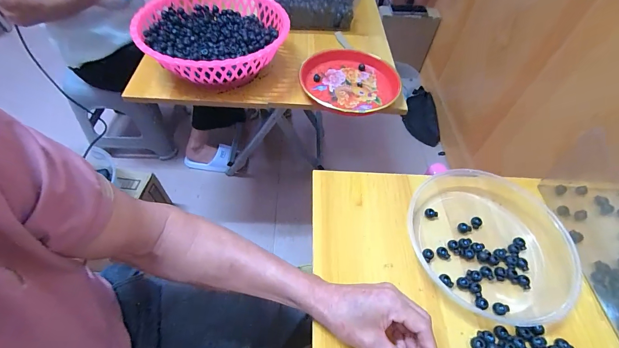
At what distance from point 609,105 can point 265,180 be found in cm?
106.7

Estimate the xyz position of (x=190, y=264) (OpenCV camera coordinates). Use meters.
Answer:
(-0.144, 0.110, 0.355)

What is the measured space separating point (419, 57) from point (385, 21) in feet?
1.06

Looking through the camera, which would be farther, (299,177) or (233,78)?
(299,177)

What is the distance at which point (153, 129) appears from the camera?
105.6 cm

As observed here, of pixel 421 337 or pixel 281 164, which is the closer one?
pixel 421 337

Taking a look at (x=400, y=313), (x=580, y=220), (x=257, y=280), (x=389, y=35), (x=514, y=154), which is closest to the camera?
(x=400, y=313)

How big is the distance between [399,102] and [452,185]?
0.21 metres

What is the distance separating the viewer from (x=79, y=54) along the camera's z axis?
0.81 metres

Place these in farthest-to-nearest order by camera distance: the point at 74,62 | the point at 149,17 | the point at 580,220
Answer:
the point at 74,62 → the point at 149,17 → the point at 580,220

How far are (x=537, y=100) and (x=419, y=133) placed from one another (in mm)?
510

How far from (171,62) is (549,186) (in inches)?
27.71

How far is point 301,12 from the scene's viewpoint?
804 mm

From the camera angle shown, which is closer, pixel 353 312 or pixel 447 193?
pixel 353 312

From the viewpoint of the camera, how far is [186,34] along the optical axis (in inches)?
25.59

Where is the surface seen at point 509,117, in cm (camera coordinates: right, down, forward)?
(67.3, -19.0, 98.8)

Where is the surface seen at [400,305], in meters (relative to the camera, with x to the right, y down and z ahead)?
(0.095, 0.139, 0.309)

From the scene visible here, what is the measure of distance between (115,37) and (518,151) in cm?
130.3

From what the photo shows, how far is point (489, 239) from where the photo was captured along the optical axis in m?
0.45

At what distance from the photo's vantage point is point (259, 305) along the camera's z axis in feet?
1.73

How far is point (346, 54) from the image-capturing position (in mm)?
699

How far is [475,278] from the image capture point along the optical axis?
0.40 m

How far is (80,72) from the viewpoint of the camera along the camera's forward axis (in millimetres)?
860
